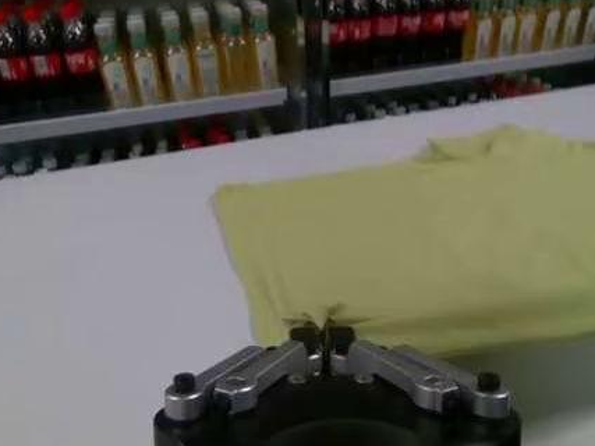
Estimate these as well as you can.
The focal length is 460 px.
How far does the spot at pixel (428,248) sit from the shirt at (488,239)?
approx. 2.4 inches
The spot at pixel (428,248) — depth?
approx. 16.8 inches
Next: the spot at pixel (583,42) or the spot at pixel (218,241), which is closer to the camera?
the spot at pixel (218,241)
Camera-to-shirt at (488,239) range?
approx. 17.1 inches
